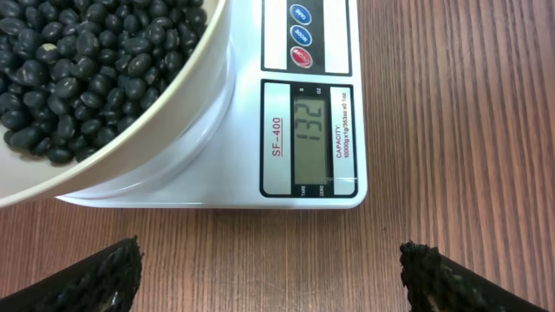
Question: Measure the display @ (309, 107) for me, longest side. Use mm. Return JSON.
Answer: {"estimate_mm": 50}

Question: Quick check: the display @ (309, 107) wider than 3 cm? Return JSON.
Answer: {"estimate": false}

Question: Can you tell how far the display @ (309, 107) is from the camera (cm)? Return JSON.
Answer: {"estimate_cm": 16.4}

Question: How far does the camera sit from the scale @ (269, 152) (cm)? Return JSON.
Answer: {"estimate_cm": 15.6}

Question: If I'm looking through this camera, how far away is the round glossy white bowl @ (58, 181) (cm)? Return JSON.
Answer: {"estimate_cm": 7.1}

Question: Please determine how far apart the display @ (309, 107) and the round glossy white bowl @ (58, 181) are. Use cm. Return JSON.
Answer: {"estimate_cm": 12.4}

